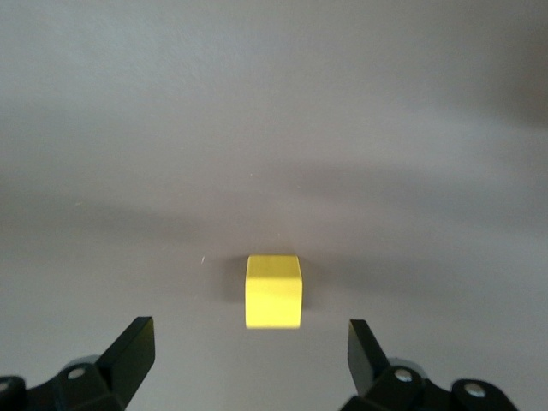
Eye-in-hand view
Estimate the straight-line distance from the gripper tips to the yellow block.
Answer: It's 12.4 centimeters.
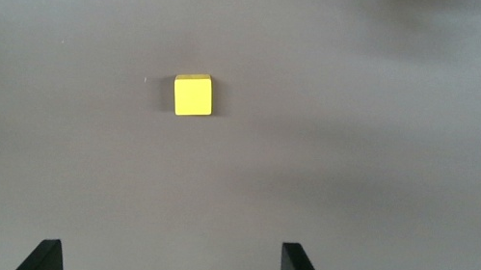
Estimate the straight-line distance from the gripper tips to the yellow block.
Answer: It's 35.4 centimeters.
